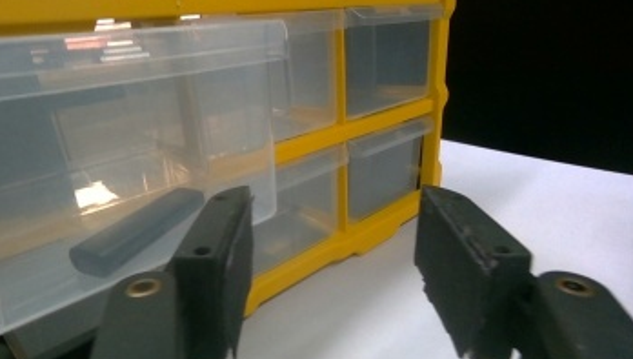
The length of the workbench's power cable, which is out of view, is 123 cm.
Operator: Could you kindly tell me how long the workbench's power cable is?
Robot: 123 cm
Operator: In this picture, how far from the camera is the spot at pixel <310, 252>? Report lengths in cm. Answer in a sentence.
Robot: Measured from the camera, the spot at pixel <310, 252> is 31.8 centimetres away.
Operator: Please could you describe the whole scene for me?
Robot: A storage cabinet with a yellow frame and clear plastic drawers stands on a white surface against a dark background. The large drawer on the left is pulled out, and a dark grey bar can be seen with it. Two dark gripper fingers reach in from the bottom of the view.
Operator: please estimate depth for the spot at pixel <422, 37>
Report lengths in cm. Answer in a sentence.
Robot: The camera is separated from the spot at pixel <422, 37> by 35.2 centimetres.
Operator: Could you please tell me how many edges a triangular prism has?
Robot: Nine edges
Operator: At what distance from the camera does the spot at pixel <452, 356> appear? Report lengths in cm. Answer in a sentence.
Robot: The distance between the lens and the spot at pixel <452, 356> is 24.7 centimetres.
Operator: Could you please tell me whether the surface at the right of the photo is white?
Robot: Yes, it is white.
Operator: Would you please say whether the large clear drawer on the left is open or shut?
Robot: Pulled open
Operator: What is the distance between the camera and the dark flat bar at <137, 230>? Report lengths in cm. Answer in a sentence.
Robot: The dark flat bar at <137, 230> appears at a camera distance of 14.1 centimetres.
